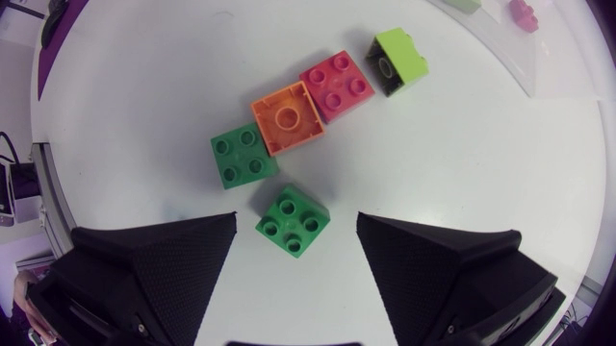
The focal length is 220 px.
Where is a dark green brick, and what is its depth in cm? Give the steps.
Position in the image: (292, 223)
Opposite edges: (271, 204), (316, 237)
Size in the image = sqrt((316 - 271)^2 + (237 - 204)^2) = 56 px
Real size ≈ 3.1 cm
Distance = focal length * real size / size in the image = 220 * 3.1 / 56 = 12.2 cm
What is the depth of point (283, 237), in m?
0.119
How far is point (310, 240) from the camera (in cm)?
11.8
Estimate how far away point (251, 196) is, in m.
0.140
